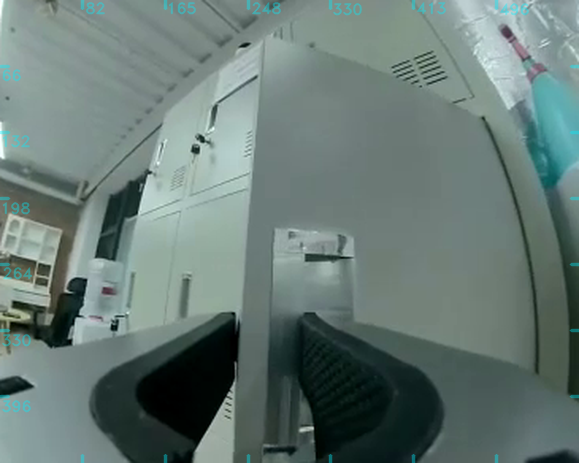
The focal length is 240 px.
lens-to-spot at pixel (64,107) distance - 5.7 feet
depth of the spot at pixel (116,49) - 4.2 feet
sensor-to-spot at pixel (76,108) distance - 5.9 feet
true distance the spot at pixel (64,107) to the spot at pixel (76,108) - 0.5 feet
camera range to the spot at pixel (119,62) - 4.6 feet
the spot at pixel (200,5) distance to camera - 3.6 feet
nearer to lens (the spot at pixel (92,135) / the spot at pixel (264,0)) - the spot at pixel (264,0)
